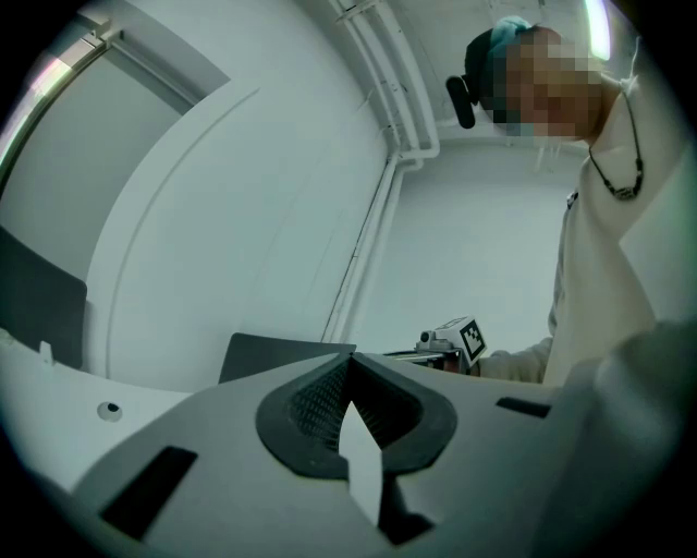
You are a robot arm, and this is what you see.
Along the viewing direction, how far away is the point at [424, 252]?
1226 mm.
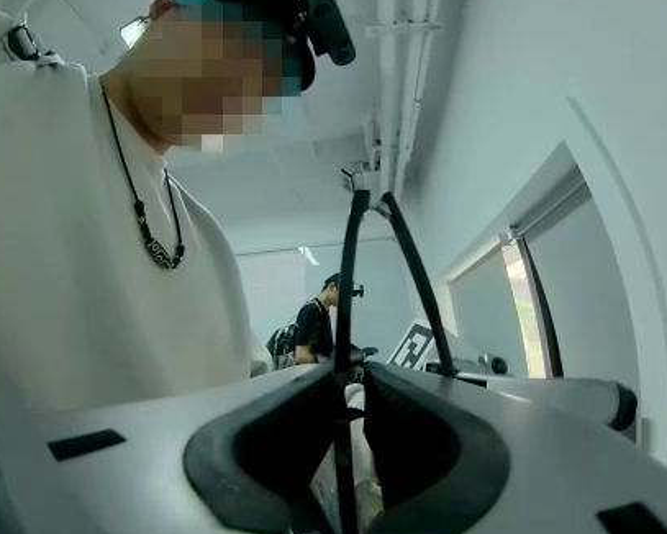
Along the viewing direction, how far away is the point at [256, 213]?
3019 mm.
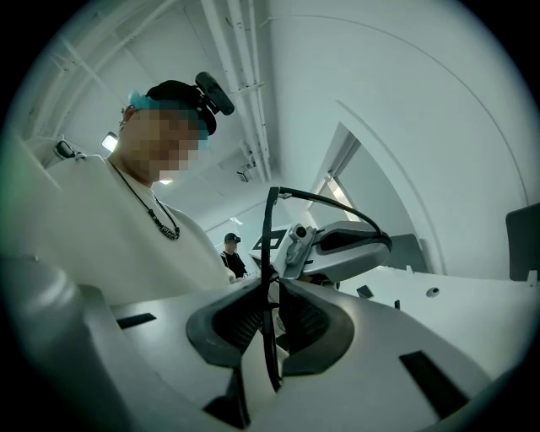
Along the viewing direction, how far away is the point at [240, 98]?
1125 mm.
